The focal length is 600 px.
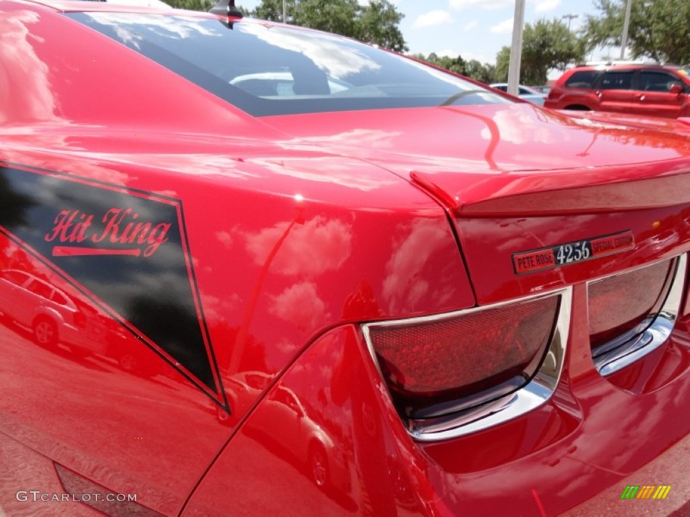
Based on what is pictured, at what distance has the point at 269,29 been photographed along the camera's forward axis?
7.62 feet

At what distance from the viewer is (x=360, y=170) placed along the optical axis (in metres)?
1.08

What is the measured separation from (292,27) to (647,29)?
38736 mm

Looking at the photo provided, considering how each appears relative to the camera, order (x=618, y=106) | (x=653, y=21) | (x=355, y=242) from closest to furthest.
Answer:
(x=355, y=242)
(x=618, y=106)
(x=653, y=21)

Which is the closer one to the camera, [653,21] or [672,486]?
[672,486]

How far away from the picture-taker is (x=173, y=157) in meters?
1.21

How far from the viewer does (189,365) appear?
3.41ft

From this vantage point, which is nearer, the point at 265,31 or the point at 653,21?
the point at 265,31

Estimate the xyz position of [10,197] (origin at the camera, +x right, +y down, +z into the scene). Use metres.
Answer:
(-0.75, -0.14, 1.36)

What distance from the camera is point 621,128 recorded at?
5.54 feet

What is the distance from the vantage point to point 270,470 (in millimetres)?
932

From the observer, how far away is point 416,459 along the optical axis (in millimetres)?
892

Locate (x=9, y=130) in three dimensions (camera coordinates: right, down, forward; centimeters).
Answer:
(-90, -35, 162)

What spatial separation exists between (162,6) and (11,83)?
2.91ft

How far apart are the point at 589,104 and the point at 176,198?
1474 centimetres

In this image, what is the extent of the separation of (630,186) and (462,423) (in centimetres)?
51

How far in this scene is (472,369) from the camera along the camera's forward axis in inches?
40.0

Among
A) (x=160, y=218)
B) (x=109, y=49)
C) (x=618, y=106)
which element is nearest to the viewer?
(x=160, y=218)

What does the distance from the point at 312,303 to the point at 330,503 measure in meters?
0.29

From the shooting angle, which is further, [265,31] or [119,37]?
[265,31]

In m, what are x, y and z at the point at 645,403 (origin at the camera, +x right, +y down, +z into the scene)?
(0.57, 0.28, 1.14)

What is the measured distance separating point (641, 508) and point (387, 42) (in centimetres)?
4987

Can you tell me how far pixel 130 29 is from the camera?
72.1 inches
